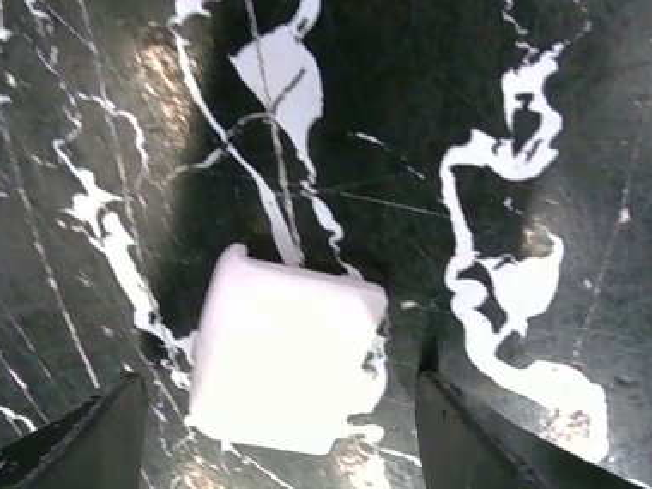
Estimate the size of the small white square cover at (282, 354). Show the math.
Real span: about 3.9 cm
Edges: (198, 335), (371, 374)
Span in the image = sqrt((371 - 198)^2 + (374 - 335)^2) = 177 px
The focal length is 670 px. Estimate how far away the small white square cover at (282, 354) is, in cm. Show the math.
Distance = focal length * real span / span in the image = 670 * 3.9 / 177 = 14.8 cm
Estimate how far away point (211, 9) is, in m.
0.113
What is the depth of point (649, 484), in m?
0.160
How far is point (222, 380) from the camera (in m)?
0.149
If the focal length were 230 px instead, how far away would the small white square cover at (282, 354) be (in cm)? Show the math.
Distance = focal length * real span / span in the image = 230 * 3.9 / 177 = 5.1 cm
